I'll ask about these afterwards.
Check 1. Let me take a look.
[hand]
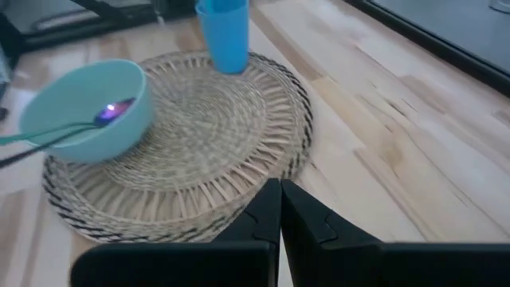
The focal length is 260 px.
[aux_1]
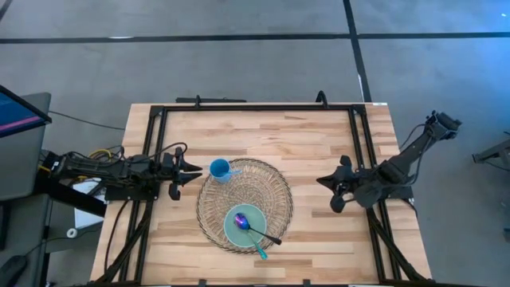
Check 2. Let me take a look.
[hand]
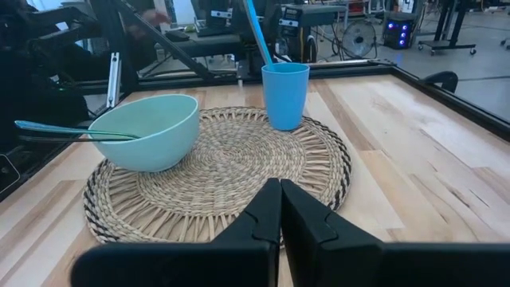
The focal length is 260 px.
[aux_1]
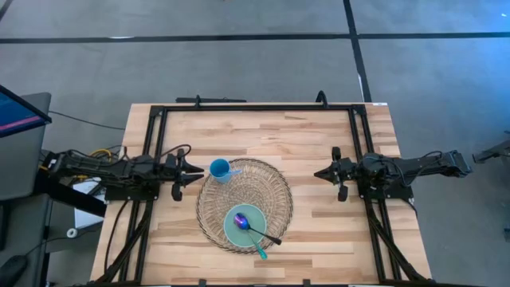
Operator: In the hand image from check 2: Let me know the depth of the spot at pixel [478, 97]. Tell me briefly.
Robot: 289.0 cm from the camera.
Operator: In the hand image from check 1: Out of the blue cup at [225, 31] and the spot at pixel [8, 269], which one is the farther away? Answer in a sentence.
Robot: The blue cup at [225, 31] lies farther out.
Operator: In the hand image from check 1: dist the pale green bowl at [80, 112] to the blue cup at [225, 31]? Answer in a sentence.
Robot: I'd say 23.5 cm.
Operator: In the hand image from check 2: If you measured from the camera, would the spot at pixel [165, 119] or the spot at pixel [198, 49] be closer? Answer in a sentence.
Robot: I'd say the spot at pixel [165, 119].
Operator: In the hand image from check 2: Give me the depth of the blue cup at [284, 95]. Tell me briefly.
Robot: 41.7 cm from the camera.
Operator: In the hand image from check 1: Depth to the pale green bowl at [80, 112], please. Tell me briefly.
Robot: Approximately 35.7 cm.
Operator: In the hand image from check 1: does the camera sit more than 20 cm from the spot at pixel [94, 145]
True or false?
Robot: True.
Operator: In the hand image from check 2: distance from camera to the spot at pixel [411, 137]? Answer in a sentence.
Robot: It's 41.9 cm away.
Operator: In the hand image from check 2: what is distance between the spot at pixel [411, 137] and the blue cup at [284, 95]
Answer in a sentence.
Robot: It's about 21.9 cm.
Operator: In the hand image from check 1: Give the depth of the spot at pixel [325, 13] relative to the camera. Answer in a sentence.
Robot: That's 58.0 cm.
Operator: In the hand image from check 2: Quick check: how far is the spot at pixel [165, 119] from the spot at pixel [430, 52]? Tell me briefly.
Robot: Close to 565.2 cm.
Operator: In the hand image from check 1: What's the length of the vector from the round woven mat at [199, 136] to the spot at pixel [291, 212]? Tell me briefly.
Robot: About 28.7 cm apart.
